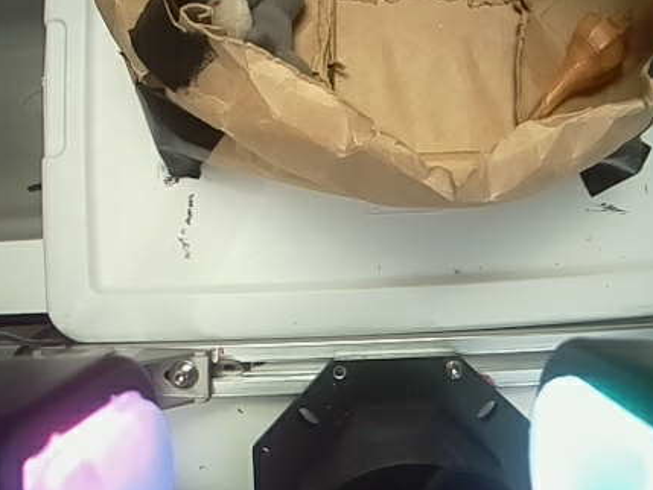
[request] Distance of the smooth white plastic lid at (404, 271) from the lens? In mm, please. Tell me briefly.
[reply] It's about 284 millimeters away.
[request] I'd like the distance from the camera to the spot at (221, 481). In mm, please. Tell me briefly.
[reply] The spot at (221, 481) sits about 304 millimeters away.
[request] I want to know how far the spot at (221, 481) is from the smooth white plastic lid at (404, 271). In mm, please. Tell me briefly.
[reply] Close to 166 millimeters.
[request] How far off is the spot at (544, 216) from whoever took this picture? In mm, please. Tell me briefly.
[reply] It's 281 millimeters away.
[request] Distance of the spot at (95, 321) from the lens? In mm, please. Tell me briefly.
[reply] Roughly 288 millimeters from the viewpoint.
